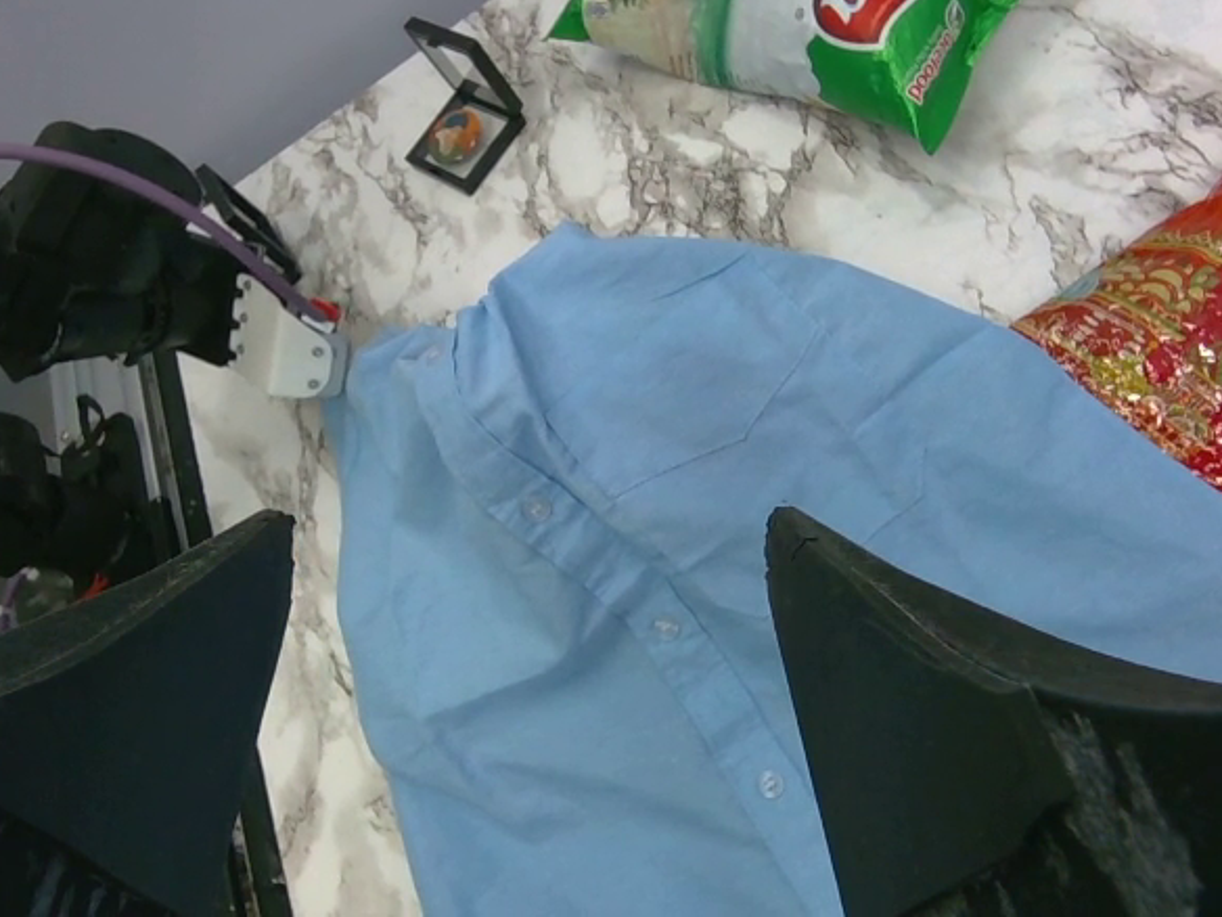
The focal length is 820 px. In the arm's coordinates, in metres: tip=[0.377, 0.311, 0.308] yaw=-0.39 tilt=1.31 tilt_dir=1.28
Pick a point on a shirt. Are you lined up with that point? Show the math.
Shirt: pixel (566, 465)
Where the gripper would land, going straight down: (757, 681)
Error right in the image ≈ -0.055 m
Error up in the image ≈ 0.079 m
Image right, in the arm's axes = (cos(yaw), sin(yaw)) = (cos(-0.39), sin(-0.39)) = (0.925, -0.380)
Image up, in the arm's axes = (-sin(yaw), cos(yaw)) = (0.380, 0.925)
Move = error right × image right + error up × image up = -0.055 × (0.925, -0.380) + 0.079 × (0.380, 0.925) = (-0.021, 0.094) m
Goal = tip + move = (0.377, 0.311) + (-0.021, 0.094) = (0.356, 0.405) m
Length of the move = √((-0.021)² + 0.094²) = 0.096 m
Lined up (within 0.02 m)? 0.096 ≥ 0.02, so no
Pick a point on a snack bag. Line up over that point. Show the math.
Snack bag: pixel (863, 15)
Where the gripper would land, going straight down: (757, 681)
Error right in the image ≈ 0.097 m
Error up in the image ≈ 0.313 m
Image right, in the arm's axes = (cos(yaw), sin(yaw)) = (cos(-0.39), sin(-0.39)) = (0.925, -0.380)
Image up, in the arm's axes = (-sin(yaw), cos(yaw)) = (0.380, 0.925)
Move = error right × image right + error up × image up = 0.097 × (0.925, -0.380) + 0.313 × (0.380, 0.925) = (0.209, 0.253) m
Goal = tip + move = (0.377, 0.311) + (0.209, 0.253) = (0.586, 0.564) m
Length of the move = √(0.209² + 0.253²) = 0.328 m
Lined up already (within 0.02 m)? 0.328 ≥ 0.02, so no
